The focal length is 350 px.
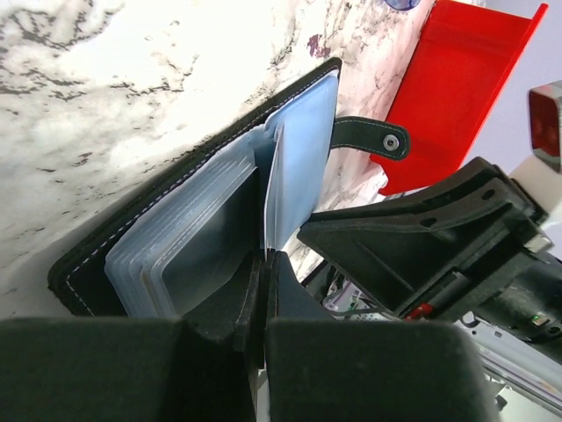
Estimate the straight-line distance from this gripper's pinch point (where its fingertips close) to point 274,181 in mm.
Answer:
33

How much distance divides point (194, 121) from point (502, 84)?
0.902 ft

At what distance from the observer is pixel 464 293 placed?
0.638ft

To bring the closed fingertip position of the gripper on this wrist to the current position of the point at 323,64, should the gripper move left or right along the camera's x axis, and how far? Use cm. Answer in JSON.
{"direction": "right", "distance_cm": 2.6}

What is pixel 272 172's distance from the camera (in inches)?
5.71

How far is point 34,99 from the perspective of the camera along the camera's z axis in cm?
6.8

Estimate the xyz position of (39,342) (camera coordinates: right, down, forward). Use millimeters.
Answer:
(-23, 12, 32)

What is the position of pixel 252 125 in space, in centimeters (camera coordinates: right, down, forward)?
(-1.2, -3.5, 13.3)

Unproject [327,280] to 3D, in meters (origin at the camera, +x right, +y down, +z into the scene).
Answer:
(0.058, 0.085, 0.455)

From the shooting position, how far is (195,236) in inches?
4.32

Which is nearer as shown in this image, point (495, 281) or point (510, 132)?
point (495, 281)

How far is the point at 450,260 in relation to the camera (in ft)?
0.64

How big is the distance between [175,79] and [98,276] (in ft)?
0.19

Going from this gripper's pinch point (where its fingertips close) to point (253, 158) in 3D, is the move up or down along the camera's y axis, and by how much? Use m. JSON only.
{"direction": "up", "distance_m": 0.041}

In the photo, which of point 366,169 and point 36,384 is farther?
point 366,169

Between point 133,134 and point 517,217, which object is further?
point 517,217

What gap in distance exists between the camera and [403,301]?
0.694 ft

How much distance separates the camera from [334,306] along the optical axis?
0.57 m

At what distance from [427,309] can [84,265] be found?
0.616 ft

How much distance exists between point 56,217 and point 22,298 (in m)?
0.02

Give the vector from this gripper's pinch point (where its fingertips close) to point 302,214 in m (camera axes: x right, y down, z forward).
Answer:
(0.018, -0.019, 0.062)

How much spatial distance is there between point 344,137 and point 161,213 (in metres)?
0.13

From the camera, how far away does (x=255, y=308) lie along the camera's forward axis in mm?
87

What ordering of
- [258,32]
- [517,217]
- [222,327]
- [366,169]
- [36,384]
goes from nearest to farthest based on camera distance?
[36,384] → [222,327] → [258,32] → [517,217] → [366,169]

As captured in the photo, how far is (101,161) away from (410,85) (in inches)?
11.58

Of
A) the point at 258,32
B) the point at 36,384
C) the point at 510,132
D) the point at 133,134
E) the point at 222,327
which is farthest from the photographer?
the point at 510,132

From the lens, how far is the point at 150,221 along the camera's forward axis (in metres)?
0.10
